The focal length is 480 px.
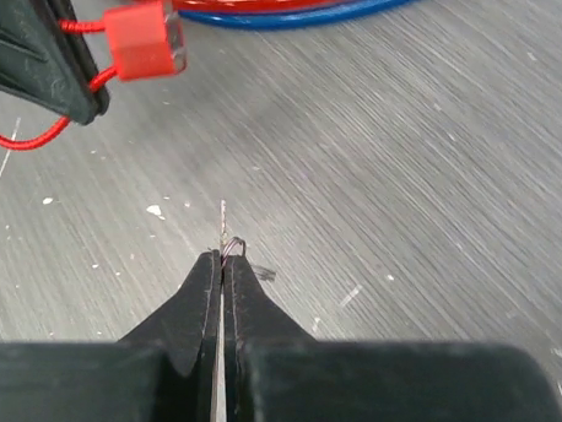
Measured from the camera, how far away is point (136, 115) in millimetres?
374

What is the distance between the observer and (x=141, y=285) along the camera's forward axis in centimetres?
33.4

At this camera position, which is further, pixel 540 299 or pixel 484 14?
pixel 484 14

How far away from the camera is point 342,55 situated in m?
0.332

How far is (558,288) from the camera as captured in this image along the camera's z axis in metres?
0.260

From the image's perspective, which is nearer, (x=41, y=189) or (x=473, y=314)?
(x=473, y=314)

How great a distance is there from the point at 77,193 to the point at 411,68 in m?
0.264

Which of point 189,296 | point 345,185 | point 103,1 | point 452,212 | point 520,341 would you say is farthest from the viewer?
point 103,1

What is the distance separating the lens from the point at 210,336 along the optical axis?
0.276 feet

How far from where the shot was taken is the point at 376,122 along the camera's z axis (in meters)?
0.312

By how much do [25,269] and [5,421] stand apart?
1.281ft

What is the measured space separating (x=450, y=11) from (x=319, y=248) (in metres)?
0.173

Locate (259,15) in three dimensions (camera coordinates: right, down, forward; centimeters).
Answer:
(-1.6, -14.2, 34.7)

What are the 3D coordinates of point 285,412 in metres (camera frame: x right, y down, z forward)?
(0.000, 0.014, 0.033)

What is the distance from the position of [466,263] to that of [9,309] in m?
0.335

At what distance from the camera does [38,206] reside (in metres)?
0.382

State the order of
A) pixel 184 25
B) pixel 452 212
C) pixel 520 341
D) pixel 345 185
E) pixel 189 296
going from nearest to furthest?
1. pixel 189 296
2. pixel 520 341
3. pixel 452 212
4. pixel 345 185
5. pixel 184 25

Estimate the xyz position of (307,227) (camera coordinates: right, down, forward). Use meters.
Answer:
(0.016, 0.010, 0.309)

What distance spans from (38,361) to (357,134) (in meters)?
0.295

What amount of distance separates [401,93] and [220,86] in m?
0.130

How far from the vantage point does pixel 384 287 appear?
0.286 meters

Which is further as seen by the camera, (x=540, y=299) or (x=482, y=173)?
(x=482, y=173)

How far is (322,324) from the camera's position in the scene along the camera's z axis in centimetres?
29.1
